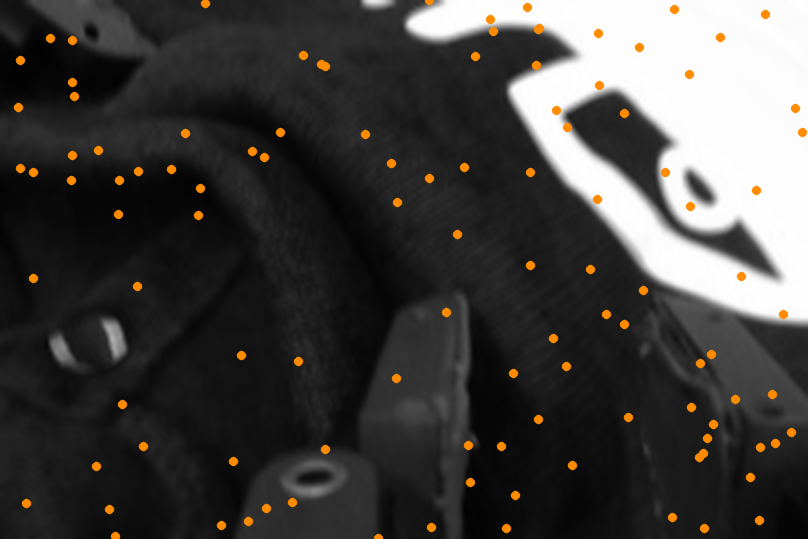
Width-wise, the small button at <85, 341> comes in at 1.4 cm.
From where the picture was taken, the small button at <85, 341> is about 14.0 cm away.
